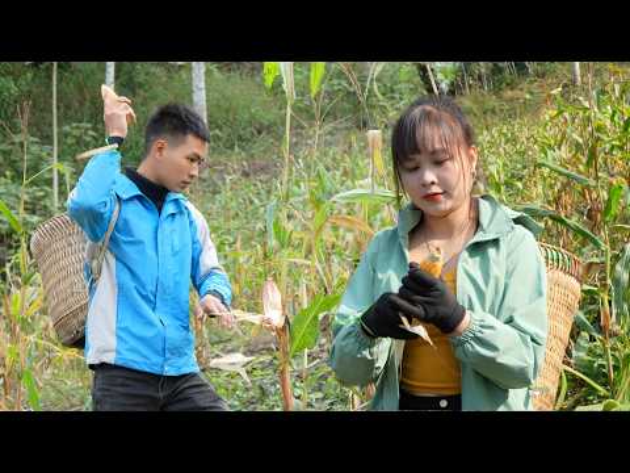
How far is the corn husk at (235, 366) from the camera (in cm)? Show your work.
Opposite edges: (208, 364), (251, 383)
Actual span ≈ 15.0 cm
Span in the image = √((251 − 208)² + (383 − 364)²) = 47 px
Focal length ≈ 960 px
Depth = focal length × actual span / span in the image = 960 × 15.0 / 47 = 306.4 cm
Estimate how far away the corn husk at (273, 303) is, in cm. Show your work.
Opposite edges: (268, 279), (276, 328)
Actual span ≈ 14.6 cm
Span in the image = √((276 − 268)² + (328 − 279)²) = 50 px
Depth = focal length × actual span / span in the image = 960 × 14.6 / 50 = 280.3 cm
